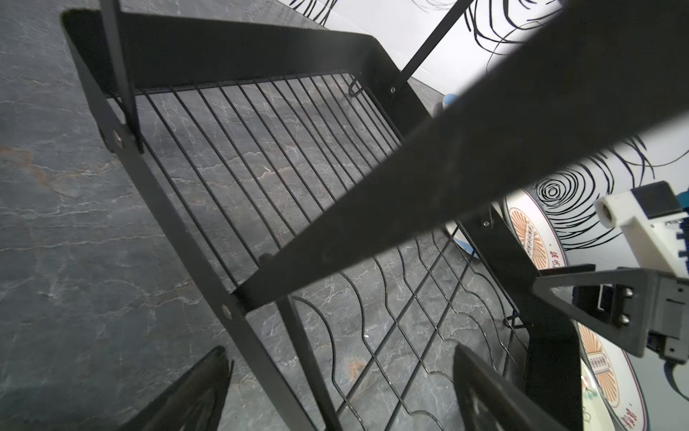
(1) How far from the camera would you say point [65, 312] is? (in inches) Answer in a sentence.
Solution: The distance between the lens and point [65, 312] is 4.9 inches.
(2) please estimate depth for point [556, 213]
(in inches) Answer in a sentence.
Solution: Seen from the camera, point [556, 213] lies at a depth of 25.2 inches.
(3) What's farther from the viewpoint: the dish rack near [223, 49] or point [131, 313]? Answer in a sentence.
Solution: Measured from the camera, the farther of the dish rack near [223, 49] and point [131, 313] is the dish rack near [223, 49].
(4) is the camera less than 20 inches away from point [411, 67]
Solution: Yes.
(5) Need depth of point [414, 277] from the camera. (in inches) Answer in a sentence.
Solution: Point [414, 277] has a depth from the camera of 10.2 inches.
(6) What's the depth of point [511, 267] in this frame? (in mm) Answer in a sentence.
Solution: From the lens, point [511, 267] is about 307 millimeters away.
